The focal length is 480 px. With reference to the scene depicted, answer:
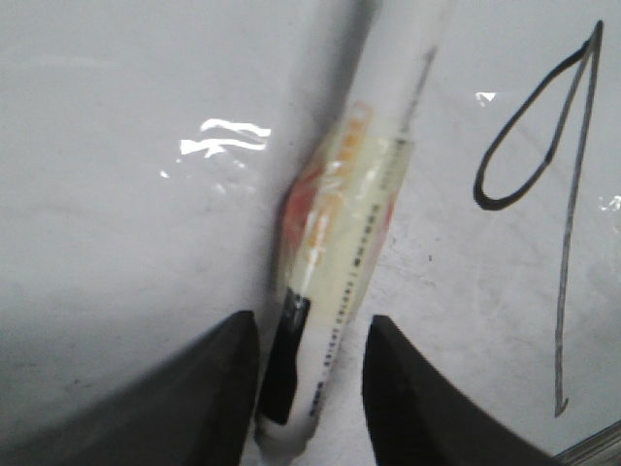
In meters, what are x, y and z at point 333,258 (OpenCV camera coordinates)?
(0.005, 0.010, 0.105)

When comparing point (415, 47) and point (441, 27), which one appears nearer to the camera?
point (415, 47)

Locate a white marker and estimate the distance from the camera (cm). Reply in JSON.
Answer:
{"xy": [339, 273], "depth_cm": 10.5}

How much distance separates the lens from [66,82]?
9.9 centimetres

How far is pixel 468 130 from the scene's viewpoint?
0.469 feet

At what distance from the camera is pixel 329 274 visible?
0.10 metres

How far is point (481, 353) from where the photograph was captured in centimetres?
16.9

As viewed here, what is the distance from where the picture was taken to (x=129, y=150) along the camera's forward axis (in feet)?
0.35

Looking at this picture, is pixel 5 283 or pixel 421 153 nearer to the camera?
pixel 5 283

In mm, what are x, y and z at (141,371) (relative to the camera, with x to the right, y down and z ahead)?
(-42, 39, 120)

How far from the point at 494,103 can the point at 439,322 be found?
2.80 inches

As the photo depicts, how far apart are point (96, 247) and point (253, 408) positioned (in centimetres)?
5.6

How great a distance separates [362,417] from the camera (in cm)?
15.4

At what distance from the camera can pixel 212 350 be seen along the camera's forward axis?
0.09 metres

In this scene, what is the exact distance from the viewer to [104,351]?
11.6cm

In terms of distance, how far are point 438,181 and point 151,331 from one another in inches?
3.53

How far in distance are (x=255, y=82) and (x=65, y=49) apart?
4.0 centimetres

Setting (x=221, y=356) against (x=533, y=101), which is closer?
(x=221, y=356)
